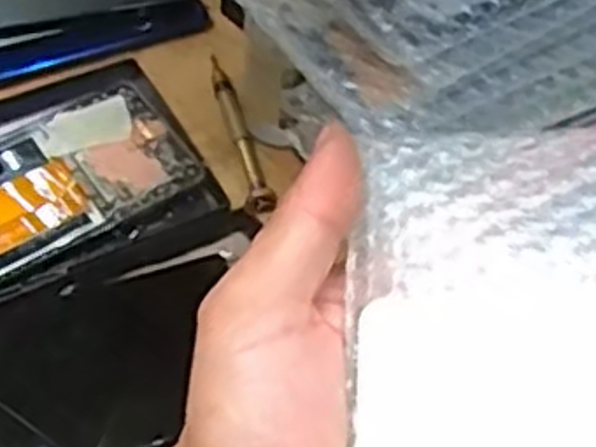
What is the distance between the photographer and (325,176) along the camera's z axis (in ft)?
0.911

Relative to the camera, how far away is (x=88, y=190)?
431 millimetres

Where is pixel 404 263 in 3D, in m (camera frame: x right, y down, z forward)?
(0.027, 0.010, 0.275)

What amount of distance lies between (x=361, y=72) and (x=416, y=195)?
0.316ft

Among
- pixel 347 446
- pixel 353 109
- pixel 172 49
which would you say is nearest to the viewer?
pixel 347 446

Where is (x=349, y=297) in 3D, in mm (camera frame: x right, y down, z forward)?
(13, 20, 280)

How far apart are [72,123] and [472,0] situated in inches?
7.19

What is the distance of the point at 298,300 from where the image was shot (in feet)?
0.867

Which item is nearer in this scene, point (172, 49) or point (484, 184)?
point (484, 184)

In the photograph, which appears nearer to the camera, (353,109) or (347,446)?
(347,446)

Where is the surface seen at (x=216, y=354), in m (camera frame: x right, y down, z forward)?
(-0.021, 0.033, 0.256)

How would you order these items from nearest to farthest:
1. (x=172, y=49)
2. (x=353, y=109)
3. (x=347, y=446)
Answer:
1. (x=347, y=446)
2. (x=353, y=109)
3. (x=172, y=49)

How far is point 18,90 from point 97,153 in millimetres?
59

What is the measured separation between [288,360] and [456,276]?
0.049m

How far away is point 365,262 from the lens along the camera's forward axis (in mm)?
280

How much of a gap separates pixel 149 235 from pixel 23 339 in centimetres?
7.5

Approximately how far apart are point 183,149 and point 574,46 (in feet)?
0.540

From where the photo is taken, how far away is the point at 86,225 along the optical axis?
421 mm

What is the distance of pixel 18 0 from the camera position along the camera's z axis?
1.617 ft

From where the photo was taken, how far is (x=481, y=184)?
28.2cm

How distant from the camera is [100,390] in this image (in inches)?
14.61

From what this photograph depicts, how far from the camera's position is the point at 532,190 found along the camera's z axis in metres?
0.279

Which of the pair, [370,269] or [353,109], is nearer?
[370,269]
